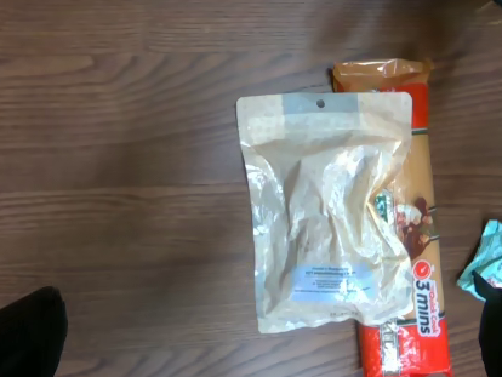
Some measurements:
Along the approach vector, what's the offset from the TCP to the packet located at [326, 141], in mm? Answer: 260mm.
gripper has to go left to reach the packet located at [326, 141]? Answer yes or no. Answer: No.
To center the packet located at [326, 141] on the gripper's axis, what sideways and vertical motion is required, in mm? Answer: 53mm to the right and 60mm down.
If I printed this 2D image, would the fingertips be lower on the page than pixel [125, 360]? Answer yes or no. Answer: No.
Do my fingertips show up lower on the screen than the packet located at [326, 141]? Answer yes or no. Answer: Yes.
